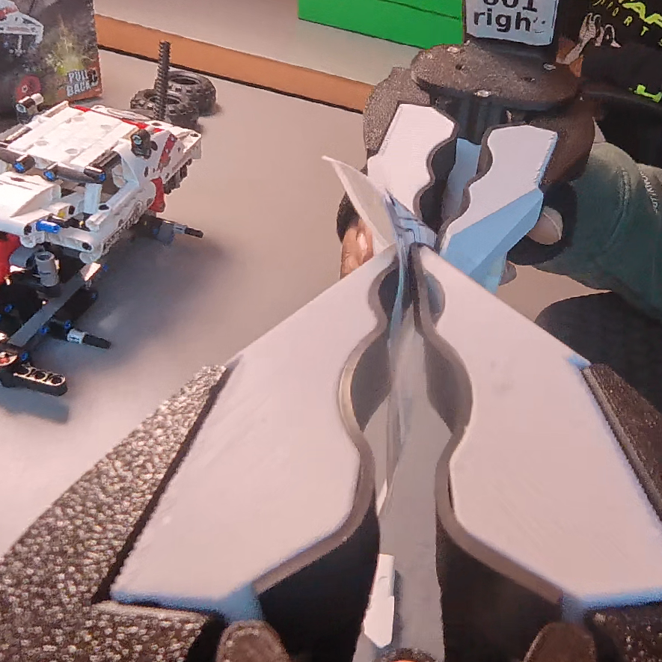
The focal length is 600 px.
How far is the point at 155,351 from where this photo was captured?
13.81 inches

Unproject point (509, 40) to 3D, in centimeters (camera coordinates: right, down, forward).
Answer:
(8.2, -13.2, 25.9)

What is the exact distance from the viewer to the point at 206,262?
42.1 centimetres

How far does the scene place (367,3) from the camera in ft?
2.66

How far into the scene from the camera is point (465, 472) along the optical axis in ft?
0.26

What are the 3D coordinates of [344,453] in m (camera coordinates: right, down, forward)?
(0.003, 0.016, 0.083)

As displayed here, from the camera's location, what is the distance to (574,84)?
0.786 feet

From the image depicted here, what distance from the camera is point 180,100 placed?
0.57 meters

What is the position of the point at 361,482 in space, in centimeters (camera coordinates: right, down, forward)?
(0.5, 1.9, 7.8)

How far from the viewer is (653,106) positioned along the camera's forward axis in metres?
0.88

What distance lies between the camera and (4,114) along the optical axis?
542mm

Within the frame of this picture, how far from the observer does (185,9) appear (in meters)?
0.77
